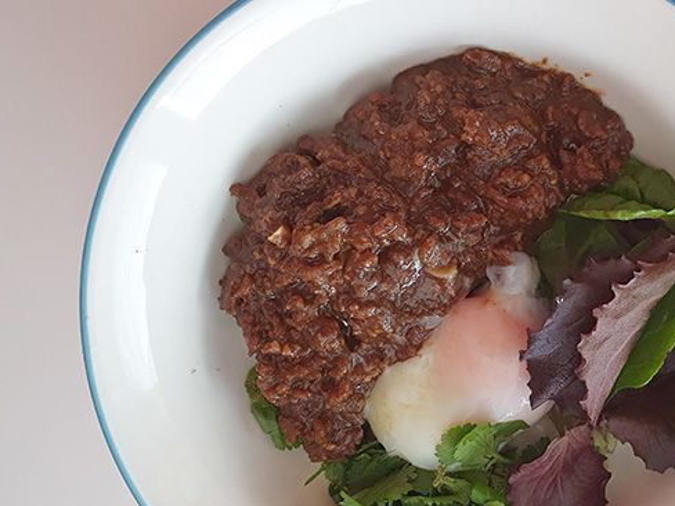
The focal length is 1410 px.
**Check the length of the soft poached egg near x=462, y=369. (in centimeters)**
Approximately 6.5 cm

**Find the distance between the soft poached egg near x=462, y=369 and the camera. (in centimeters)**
Approximately 38.7 cm

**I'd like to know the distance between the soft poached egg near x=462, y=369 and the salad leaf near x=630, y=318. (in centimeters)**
Approximately 4.9 cm

